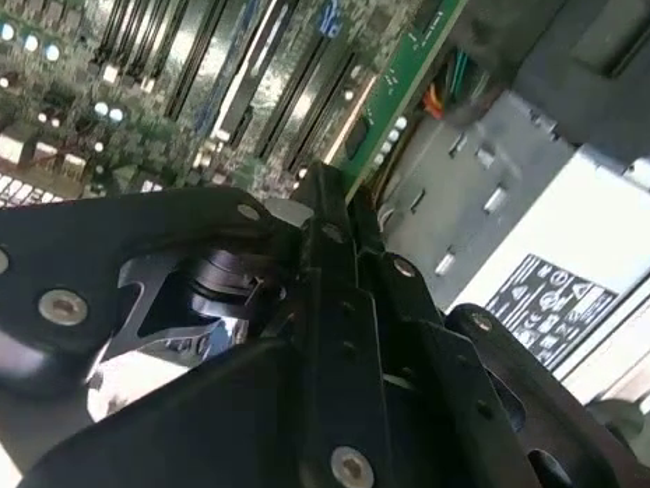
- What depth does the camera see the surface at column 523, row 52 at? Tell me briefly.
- Roughly 8.8 inches.
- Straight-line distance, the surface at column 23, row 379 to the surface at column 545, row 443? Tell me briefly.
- Around 3.5 inches, point to point.
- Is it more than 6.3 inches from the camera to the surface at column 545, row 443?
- No.
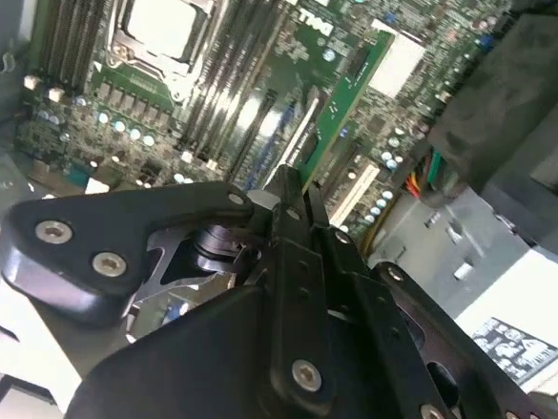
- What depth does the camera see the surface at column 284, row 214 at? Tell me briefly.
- Roughly 5.0 inches.
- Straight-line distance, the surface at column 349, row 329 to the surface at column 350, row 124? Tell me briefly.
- Around 9.5 inches, point to point.
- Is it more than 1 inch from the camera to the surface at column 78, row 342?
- Yes.
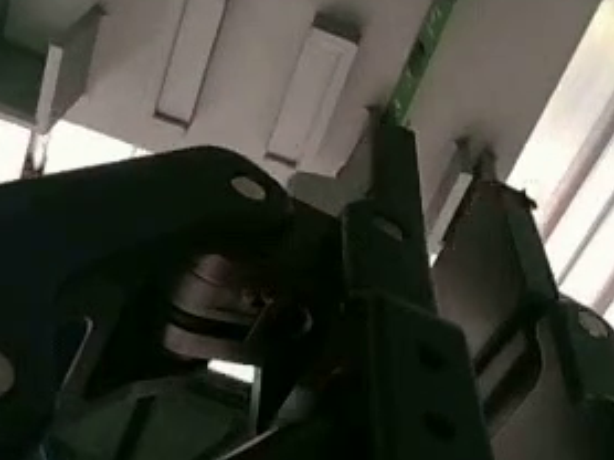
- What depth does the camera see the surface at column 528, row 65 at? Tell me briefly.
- Roughly 12.1 inches.
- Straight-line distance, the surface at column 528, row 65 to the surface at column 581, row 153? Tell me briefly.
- Around 1.8 inches, point to point.
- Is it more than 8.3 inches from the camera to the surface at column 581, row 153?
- Yes.
